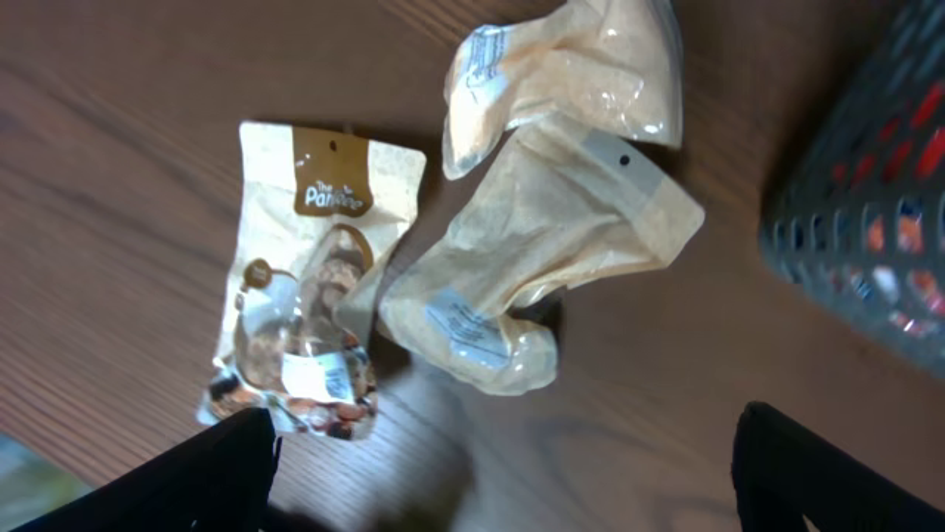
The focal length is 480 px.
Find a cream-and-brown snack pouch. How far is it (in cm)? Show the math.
Position in the image: (330, 182)
Edge pixels: (290, 430), (334, 132)
Span in the image = sqrt((334 - 290)^2 + (430 - 132)^2) = 301 px
True span: about 22.2 cm
Depth = focal length * true span / span in the image = 480 * 22.2 / 301 = 35.4 cm
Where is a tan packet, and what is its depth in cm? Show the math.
Position in the image: (579, 216)
Edge pixels: (452, 373), (632, 148)
Span in the image = sqrt((632 - 452)^2 + (373 - 148)^2) = 288 px
True span: about 20.3 cm
Depth = focal length * true span / span in the image = 480 * 20.3 / 288 = 33.8 cm
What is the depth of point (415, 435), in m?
0.38
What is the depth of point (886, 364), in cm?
36.6
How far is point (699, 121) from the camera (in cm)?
36.5
